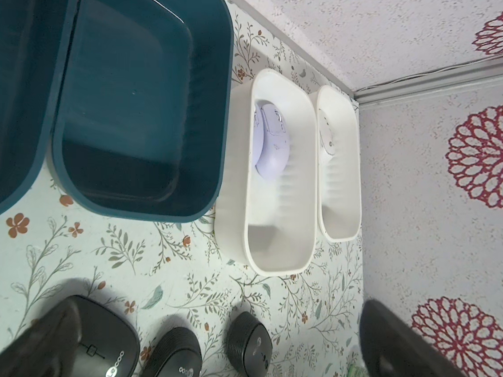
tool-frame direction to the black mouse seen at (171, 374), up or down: Down.
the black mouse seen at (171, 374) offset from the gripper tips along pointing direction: 10.3 centimetres.
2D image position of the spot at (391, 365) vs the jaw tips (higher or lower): Lower.
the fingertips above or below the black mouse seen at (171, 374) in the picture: Above.
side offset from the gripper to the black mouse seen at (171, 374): 5.0 centimetres to the left.
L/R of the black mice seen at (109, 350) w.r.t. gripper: Left.
